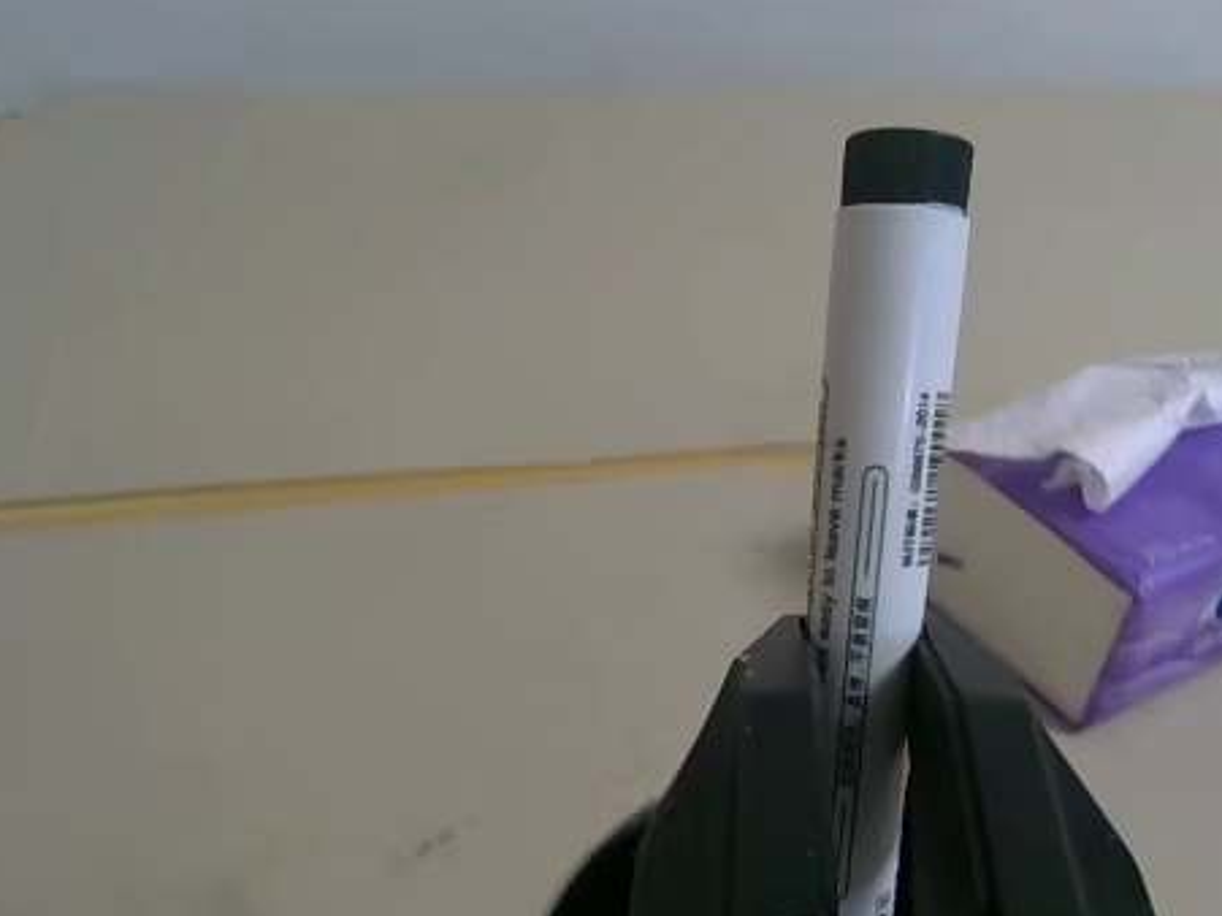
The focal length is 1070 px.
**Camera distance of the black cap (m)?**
0.111 meters

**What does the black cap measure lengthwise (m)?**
0.013 meters

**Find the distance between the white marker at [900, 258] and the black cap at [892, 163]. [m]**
0.010 meters

